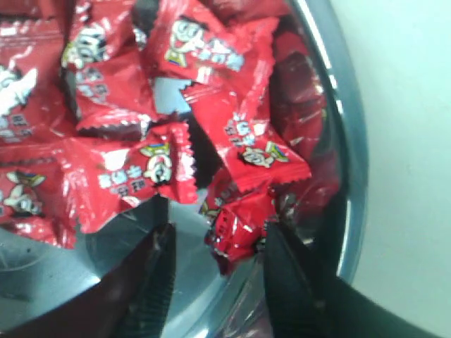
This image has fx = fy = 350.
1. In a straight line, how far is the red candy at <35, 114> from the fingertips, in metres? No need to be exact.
About 0.07 m
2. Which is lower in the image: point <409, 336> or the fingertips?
Point <409, 336>
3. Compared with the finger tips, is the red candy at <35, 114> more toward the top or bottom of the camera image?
Top
